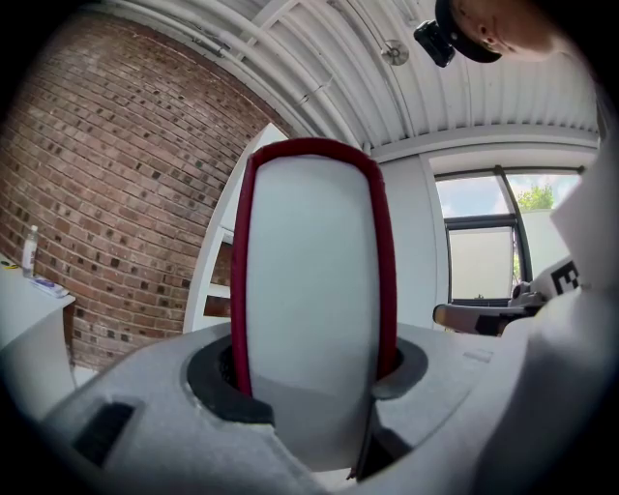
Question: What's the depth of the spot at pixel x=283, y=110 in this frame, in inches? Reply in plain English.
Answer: The spot at pixel x=283, y=110 appears at a camera distance of 44.6 in.

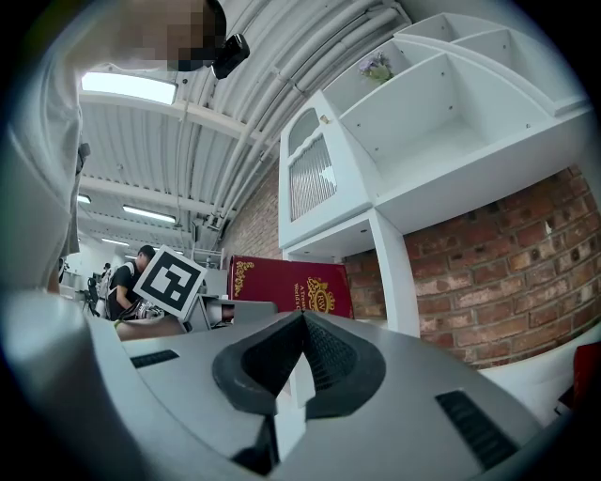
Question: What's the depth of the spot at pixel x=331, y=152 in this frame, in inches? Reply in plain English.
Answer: The spot at pixel x=331, y=152 appears at a camera distance of 12.7 in.

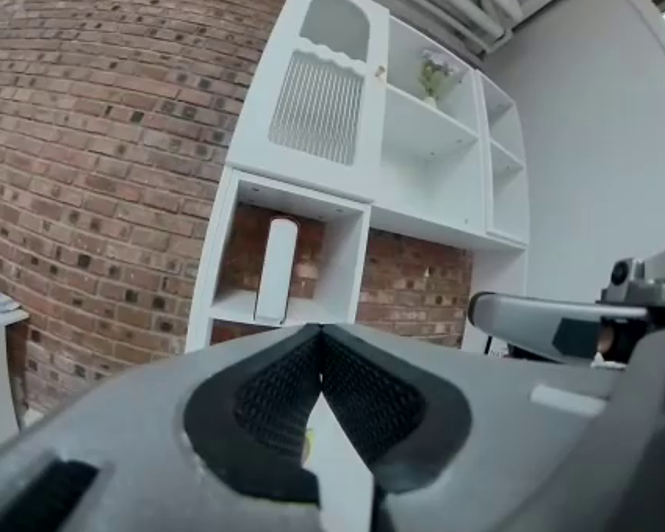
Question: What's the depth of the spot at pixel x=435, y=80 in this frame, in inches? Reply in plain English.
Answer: The spot at pixel x=435, y=80 appears at a camera distance of 23.5 in.

